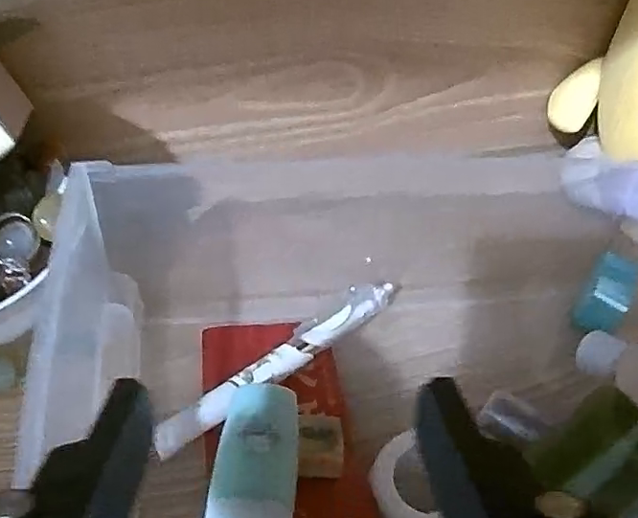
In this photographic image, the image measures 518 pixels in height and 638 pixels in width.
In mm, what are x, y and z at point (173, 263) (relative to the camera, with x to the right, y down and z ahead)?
(-61, 2, 245)

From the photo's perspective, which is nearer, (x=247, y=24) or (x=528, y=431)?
(x=528, y=431)

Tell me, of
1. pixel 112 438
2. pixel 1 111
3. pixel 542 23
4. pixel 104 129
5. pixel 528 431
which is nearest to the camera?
pixel 112 438

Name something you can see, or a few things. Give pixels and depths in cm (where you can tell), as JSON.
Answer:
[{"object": "clear bin", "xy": [286, 197]}, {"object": "counter", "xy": [286, 27], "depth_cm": 26.5}, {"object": "mint case", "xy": [252, 486], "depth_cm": 15.9}, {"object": "pen", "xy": [276, 376]}]

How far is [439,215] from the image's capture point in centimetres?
24.7

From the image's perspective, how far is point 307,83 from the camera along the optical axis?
290mm

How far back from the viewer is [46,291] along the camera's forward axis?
0.16 m

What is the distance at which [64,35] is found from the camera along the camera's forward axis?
0.750ft

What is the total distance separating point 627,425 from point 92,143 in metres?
0.26

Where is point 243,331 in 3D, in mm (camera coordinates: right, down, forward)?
(-32, 31, 247)

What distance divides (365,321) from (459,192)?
2.70 inches

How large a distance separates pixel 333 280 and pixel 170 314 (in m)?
0.07

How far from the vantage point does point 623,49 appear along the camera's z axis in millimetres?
285

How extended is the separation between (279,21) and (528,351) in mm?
193

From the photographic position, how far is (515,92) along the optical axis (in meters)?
0.34

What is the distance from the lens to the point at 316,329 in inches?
9.42

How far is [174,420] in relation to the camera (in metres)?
0.20

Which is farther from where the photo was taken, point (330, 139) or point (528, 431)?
point (330, 139)
